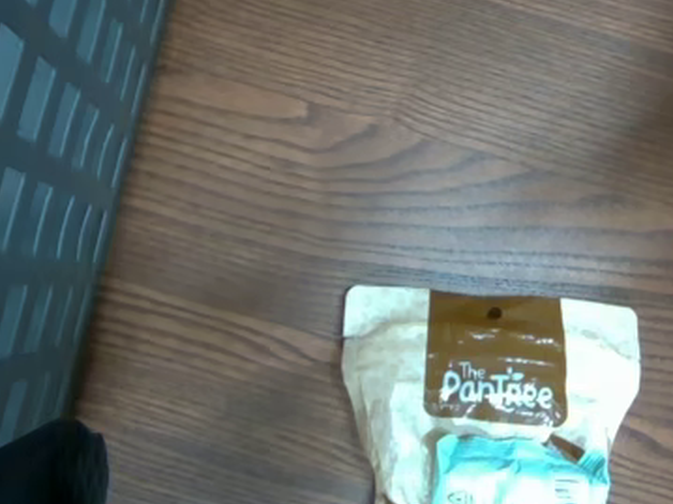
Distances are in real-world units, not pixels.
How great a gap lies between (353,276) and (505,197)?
0.315ft

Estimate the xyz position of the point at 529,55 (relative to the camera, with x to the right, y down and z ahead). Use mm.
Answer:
(113, -115, 343)

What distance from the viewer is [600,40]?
0.34m

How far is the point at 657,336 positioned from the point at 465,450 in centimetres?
13.6

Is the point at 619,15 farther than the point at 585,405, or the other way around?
the point at 619,15

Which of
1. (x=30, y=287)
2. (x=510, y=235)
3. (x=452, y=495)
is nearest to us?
(x=30, y=287)

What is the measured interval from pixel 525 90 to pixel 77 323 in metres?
0.26

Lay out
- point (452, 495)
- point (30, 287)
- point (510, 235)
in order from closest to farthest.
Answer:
1. point (30, 287)
2. point (452, 495)
3. point (510, 235)

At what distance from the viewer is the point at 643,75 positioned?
13.36 inches

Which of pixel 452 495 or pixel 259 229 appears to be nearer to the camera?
pixel 452 495

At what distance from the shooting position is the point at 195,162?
345mm

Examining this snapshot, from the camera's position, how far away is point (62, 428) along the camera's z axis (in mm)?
92

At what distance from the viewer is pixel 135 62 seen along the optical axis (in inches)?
11.19

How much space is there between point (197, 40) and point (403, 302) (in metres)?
0.19

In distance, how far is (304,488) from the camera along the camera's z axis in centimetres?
32.6

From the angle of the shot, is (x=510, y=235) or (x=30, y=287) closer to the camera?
(x=30, y=287)

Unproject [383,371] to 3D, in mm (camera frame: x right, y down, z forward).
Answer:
(24, 59, 302)

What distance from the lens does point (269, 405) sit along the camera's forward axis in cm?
33.1

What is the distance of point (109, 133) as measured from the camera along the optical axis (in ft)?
0.90

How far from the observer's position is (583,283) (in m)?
0.33

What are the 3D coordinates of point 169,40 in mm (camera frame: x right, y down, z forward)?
(-94, -120, 352)

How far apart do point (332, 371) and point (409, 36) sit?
0.20 m

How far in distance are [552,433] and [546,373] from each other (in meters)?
0.03
